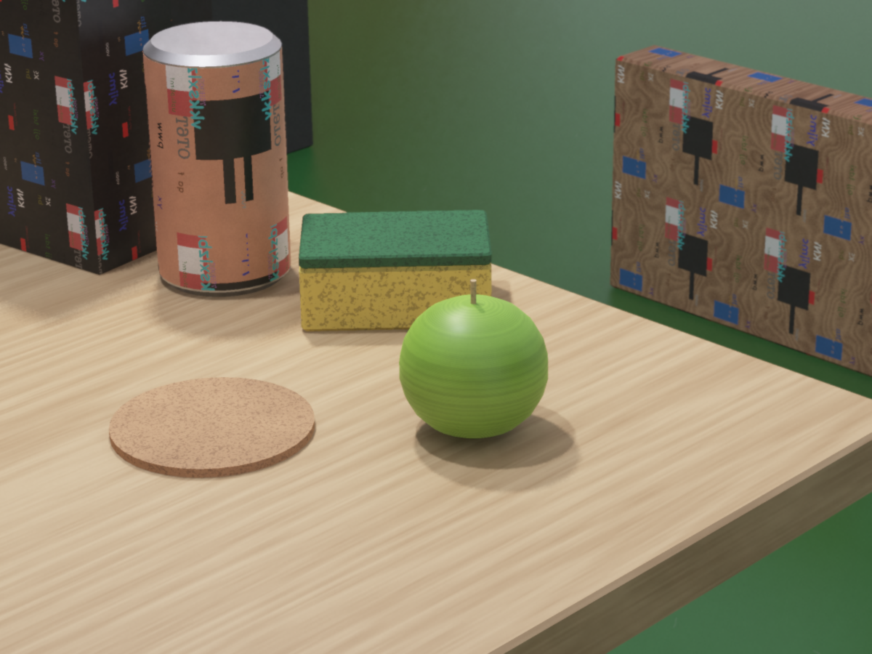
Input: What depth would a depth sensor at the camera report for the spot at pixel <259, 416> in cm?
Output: 88.6 cm
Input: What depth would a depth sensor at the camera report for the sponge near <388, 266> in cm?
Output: 96.3 cm
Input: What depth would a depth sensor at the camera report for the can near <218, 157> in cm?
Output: 98.3 cm
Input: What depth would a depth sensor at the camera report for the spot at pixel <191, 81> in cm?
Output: 96.8 cm
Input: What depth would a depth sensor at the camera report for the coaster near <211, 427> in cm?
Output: 87.7 cm
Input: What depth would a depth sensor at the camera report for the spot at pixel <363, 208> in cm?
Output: 293.1 cm
